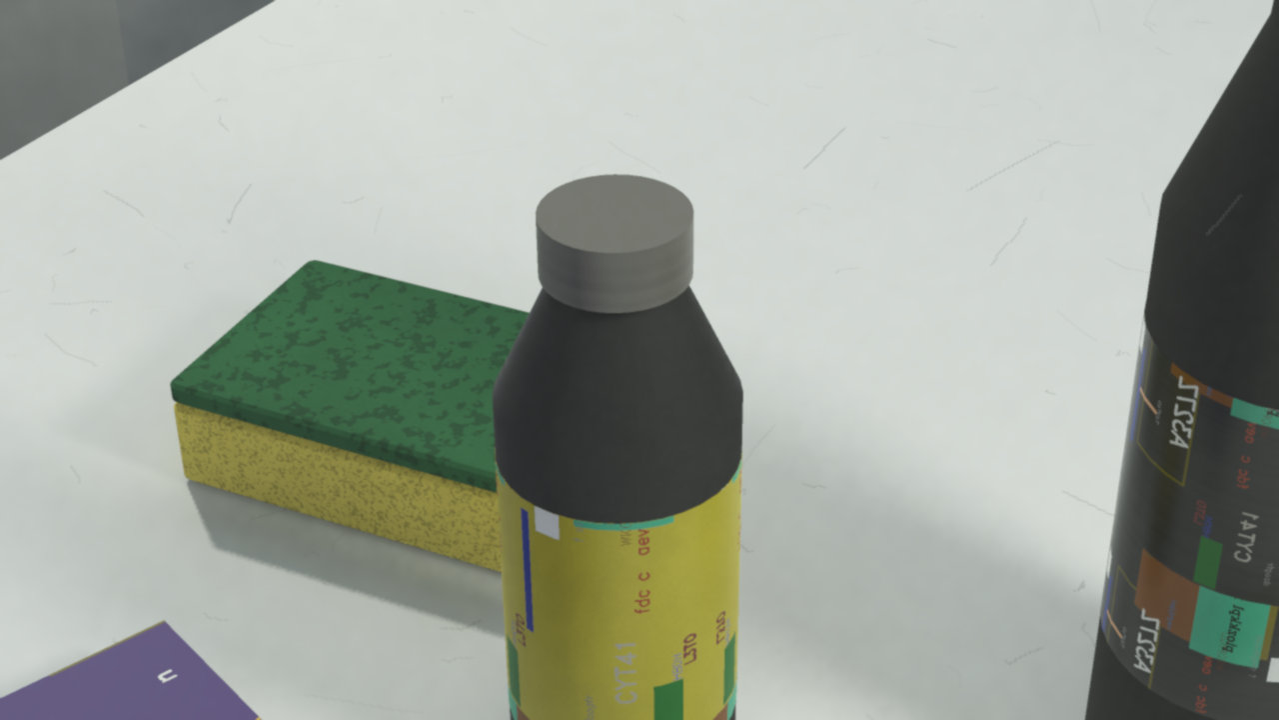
Next, the distance between the bottle at <619, 469> and the sponge at <357, 408>. Give it in cm. Return JSON.

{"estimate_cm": 14.3}

Find the distance between the bottle at <619, 469> and the camera. Give it in cm. Return JSON.

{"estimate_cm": 40.4}

Where along the depth axis is the sponge at <357, 408>, counting from the camera (cm)? Return JSON.

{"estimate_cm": 53.0}

From where this photo was taken, how far away is the surface at <810, 670> (cm)? Return JSON.

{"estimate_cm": 49.5}

How much distance lies between the surface at <288, 151> and the surface at <73, 457>, point to point (cm)? Return JSON.

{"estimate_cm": 17.6}

Tell me the distance from the viewpoint to the surface at <73, 457>. Give it in cm. Return JSON.

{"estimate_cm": 56.7}

For the log: distance between the surface at <250, 95> and the surface at <130, 683> (cm)? Return JSON.

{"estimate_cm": 32.7}

